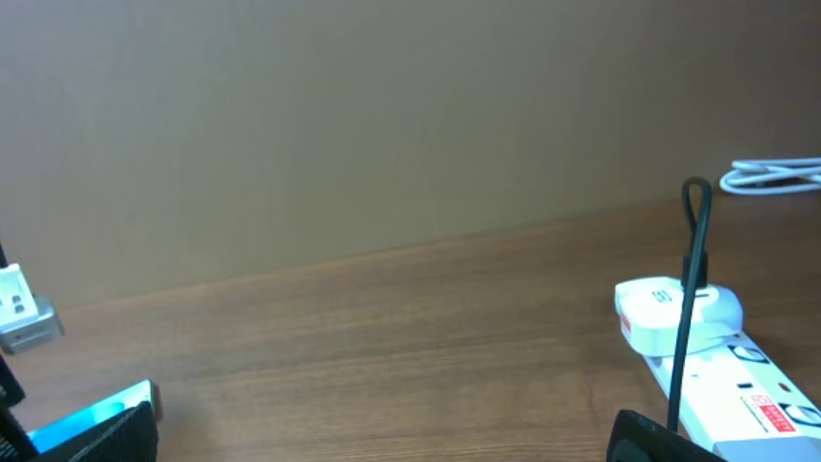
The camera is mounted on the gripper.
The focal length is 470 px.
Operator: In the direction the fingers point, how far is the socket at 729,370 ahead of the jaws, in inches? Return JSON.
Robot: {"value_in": 6.6}
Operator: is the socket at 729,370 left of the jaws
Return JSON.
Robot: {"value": false}
